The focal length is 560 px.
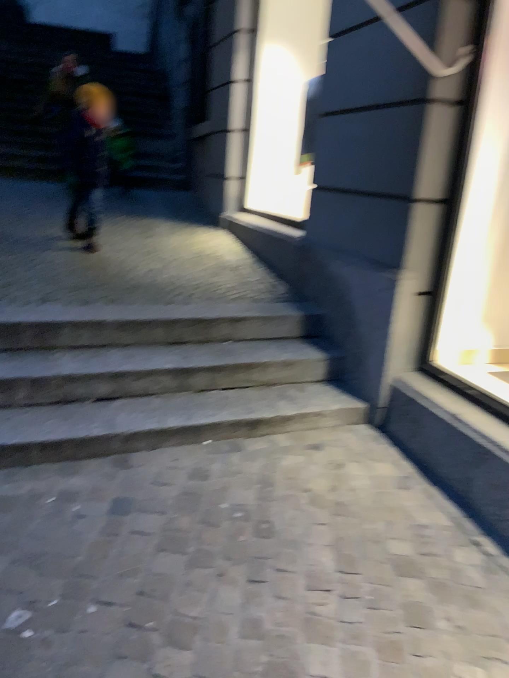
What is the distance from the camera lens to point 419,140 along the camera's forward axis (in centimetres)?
263

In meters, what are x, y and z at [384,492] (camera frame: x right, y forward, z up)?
(0.51, 2.21, -0.63)

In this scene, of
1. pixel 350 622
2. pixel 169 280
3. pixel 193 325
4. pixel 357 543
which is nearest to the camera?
pixel 350 622

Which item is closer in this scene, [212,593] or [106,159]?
[212,593]

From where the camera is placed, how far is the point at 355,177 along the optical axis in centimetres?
273

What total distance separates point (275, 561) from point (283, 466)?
59 cm

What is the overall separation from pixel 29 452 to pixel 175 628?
106 centimetres

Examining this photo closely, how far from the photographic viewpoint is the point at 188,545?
1859mm

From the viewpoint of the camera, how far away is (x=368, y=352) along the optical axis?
9.23 feet

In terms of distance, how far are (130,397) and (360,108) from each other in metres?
1.74

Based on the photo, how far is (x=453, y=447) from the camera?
2.22m

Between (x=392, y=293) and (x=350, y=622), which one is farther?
(x=392, y=293)

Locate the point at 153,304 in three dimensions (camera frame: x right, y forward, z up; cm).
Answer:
(-53, 300, 14)

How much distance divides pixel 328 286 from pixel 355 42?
4.16ft

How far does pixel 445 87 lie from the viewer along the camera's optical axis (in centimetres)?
235

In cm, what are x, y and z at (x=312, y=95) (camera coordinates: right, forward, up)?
(31, 299, 125)

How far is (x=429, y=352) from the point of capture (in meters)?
2.69

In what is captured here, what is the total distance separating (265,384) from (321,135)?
4.22 feet

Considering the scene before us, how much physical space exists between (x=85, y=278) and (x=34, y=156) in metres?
1.14

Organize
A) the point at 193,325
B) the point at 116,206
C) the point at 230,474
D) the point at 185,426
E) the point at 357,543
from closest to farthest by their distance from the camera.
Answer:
the point at 357,543 < the point at 230,474 < the point at 185,426 < the point at 193,325 < the point at 116,206

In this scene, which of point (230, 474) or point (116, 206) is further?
point (116, 206)

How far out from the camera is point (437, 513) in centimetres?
209

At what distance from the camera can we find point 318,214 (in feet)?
9.31
